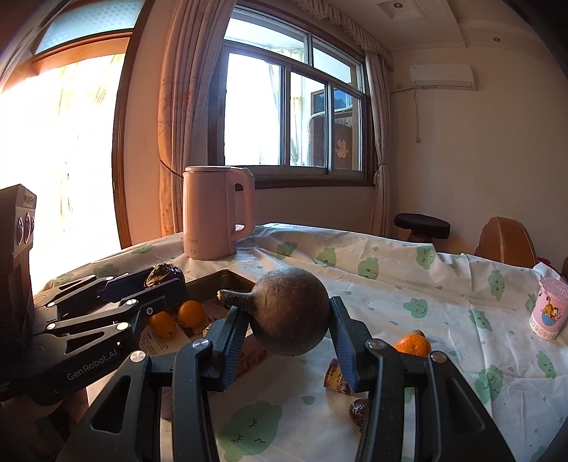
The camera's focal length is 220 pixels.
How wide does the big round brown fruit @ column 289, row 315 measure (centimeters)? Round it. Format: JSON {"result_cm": 4}
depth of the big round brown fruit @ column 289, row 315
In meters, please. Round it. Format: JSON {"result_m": 0.10}
